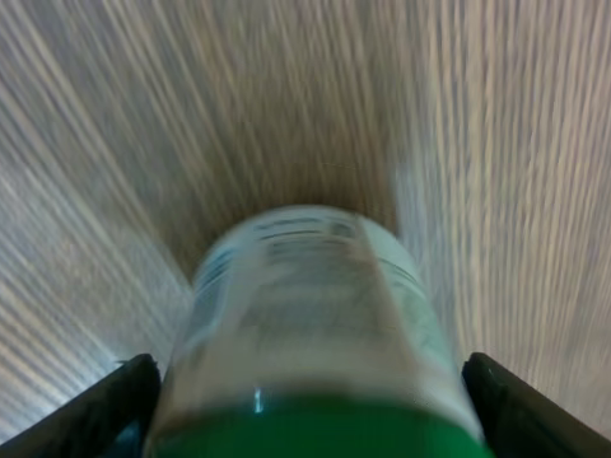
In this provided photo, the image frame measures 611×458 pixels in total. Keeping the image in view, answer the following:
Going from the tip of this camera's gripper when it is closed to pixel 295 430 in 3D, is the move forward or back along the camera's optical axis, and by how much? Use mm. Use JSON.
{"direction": "back", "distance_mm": 33}

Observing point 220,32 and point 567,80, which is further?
point 567,80

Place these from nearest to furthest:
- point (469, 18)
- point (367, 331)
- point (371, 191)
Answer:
1. point (367, 331)
2. point (469, 18)
3. point (371, 191)

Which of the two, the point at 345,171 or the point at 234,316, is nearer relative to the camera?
the point at 234,316

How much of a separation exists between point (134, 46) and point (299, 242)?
57 mm

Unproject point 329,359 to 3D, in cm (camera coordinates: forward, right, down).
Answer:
(7.0, 0.4, 2.2)

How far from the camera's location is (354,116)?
4.33 inches

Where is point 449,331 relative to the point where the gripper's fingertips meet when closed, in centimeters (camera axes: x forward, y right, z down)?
(7.5, 5.9, 0.9)

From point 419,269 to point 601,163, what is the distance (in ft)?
0.23

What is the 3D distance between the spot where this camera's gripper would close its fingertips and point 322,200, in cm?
5.0

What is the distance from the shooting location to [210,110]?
4.02 inches

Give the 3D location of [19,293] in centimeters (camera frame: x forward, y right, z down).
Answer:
(12.1, -8.3, 1.9)

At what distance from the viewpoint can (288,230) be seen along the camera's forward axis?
0.347ft

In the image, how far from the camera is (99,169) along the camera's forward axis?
10.5cm

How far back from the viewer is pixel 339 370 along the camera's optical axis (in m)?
0.07

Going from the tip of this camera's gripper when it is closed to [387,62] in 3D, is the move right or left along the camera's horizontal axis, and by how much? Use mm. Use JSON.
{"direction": "right", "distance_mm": 19}

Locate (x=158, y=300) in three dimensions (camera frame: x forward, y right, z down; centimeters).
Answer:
(13.2, -4.7, 2.3)

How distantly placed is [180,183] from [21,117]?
38 millimetres

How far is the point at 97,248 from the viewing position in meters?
0.12

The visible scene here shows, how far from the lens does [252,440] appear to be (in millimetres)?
61

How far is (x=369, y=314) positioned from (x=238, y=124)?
0.06 meters

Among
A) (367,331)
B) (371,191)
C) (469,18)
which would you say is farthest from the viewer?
(371,191)

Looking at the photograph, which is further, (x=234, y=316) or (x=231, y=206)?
(x=231, y=206)

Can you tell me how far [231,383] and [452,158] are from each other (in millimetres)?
91

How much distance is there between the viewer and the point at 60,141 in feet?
0.33

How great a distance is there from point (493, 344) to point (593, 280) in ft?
0.16

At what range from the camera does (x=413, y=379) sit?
70 mm
